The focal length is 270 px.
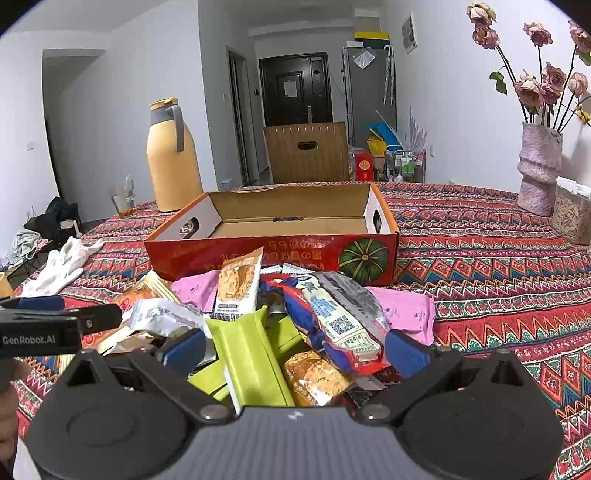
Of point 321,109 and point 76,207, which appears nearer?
point 76,207

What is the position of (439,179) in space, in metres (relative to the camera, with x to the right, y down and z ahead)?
(0.961, -0.586, 1.602)

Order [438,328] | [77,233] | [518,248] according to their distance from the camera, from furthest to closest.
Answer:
[77,233] > [518,248] > [438,328]

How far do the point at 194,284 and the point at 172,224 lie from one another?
0.146m

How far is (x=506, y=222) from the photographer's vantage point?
0.467 meters

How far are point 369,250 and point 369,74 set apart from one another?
10.021 ft

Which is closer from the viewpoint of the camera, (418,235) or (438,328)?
(438,328)

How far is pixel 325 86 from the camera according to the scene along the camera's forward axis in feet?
13.116

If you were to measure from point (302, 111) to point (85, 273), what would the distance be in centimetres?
476.2

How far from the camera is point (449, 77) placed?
1.130 metres

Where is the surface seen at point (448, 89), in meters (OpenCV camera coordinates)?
(0.896, -1.048, 1.188)

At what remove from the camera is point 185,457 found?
1.56 inches

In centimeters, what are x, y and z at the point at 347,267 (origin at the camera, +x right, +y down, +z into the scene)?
(5.9, 0.1, 31.4)

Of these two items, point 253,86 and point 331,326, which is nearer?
point 331,326

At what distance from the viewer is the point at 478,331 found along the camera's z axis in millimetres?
237

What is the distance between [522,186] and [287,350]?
2.484ft

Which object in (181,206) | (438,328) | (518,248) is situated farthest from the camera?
(181,206)

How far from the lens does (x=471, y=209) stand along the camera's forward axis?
538 mm

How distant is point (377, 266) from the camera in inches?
12.16

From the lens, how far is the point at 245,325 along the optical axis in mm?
213

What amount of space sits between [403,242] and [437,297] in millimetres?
147

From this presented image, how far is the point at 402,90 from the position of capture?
2185mm

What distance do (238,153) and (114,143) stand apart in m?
1.679
